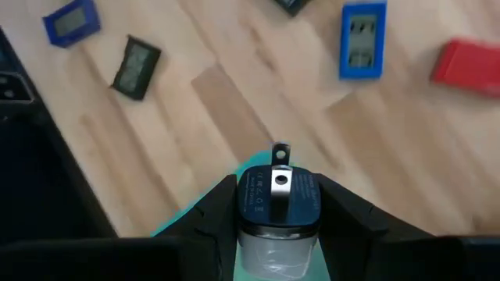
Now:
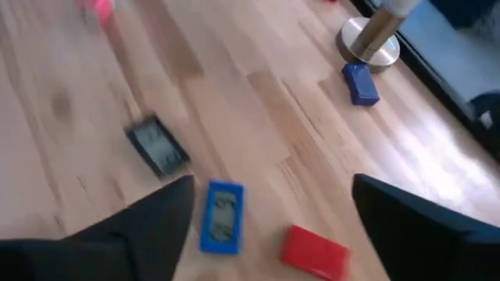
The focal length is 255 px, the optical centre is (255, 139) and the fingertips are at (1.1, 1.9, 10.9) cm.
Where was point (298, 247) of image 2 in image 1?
[458, 62]
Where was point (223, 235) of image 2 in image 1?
[362, 61]
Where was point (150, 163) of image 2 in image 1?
[278, 1]
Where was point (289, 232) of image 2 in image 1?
[445, 48]
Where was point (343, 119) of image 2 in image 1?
out of view
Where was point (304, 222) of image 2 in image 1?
[469, 32]
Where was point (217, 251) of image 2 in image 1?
[355, 77]
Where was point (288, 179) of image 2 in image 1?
out of view
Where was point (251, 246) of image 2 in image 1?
[396, 69]
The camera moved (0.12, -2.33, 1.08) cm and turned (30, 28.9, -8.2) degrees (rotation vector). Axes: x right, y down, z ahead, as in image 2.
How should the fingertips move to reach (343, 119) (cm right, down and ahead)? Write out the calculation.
In image 1: out of view, so can't triangulate
Depth ≈ 33.4 cm
Right of the camera = (x - centre x) · depth / focal length = (343 - 255) · 33.4 / 255 = 11.5 cm
Down from the camera = (y - centre y) · depth / focal length = (119 - 139) · 33.4 / 255 = -2.6 cm
Offset = (right, down, depth) - fingertips = (11.5, -2.6, 33.4) - (1.1, 1.9, 10.9) = (10.4, -4.5, 22.5) cm
Would the fingertips close on that exact spot? no
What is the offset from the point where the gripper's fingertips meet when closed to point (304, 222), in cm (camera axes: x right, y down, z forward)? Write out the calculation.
In image 1: (469, 32)
Lens distortion: small
With the camera's turn undone = (469, 32) rotated by (-30, -28.9, 8.2) degrees = (301, 197)
Parallax in y = 197 - 222 = -25 px
Pixels from centre = 197 - 139 = 58 px
Depth = (focal length · move down - pixels from centre · move ahead) / parallax = (255 · (-2.33) - 58 · 1.08) / (-25) = (-594.15 - 62.64) / (-25) = -656.79 / (-25) = 26.3 cm
Right of the camera = (x - centre x) · depth / focal length = (304 - 255) · 26.3 / 255 = 5.1 cm
Down from the camera = (y - centre y) · depth / focal length = (222 - 139) · 26.3 / 255 = 8.6 cm
Offset = (right, down, depth) - fingertips = (5.1, 8.6, 26.3) - (1.1, 1.9, 10.9) = (4.0, 6.7, 15.4) cm
Would the fingertips close on that exact spot? no
